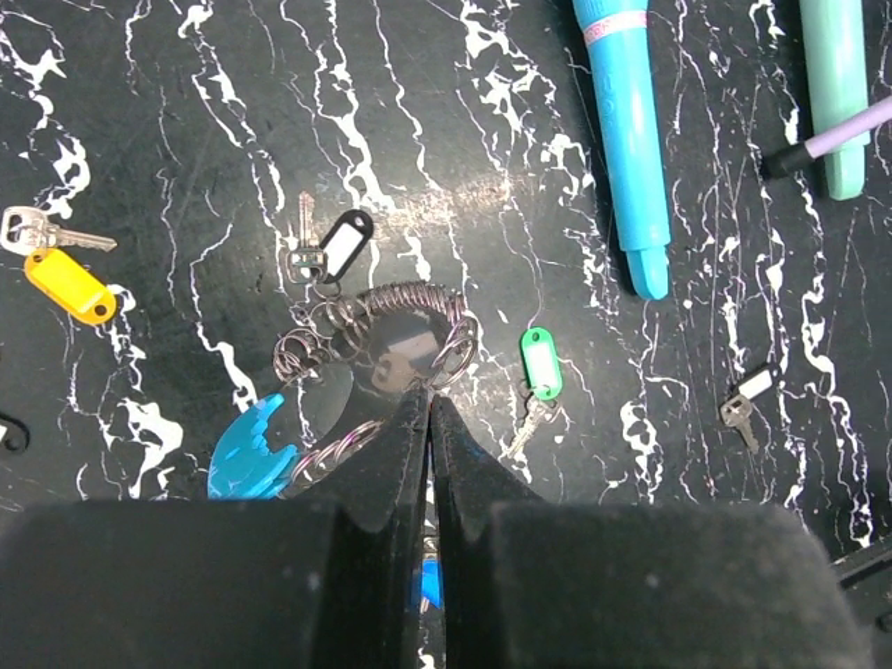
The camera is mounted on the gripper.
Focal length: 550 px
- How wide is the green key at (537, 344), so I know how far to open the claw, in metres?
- roughly 0.024 m
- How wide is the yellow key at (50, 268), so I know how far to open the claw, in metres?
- roughly 0.022 m
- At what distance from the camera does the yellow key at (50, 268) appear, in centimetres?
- roughly 28.5 cm
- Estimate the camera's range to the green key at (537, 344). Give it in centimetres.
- roughly 36.2 cm
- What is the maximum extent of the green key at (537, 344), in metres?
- roughly 0.050 m
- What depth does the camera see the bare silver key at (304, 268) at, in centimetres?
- roughly 32.4 cm
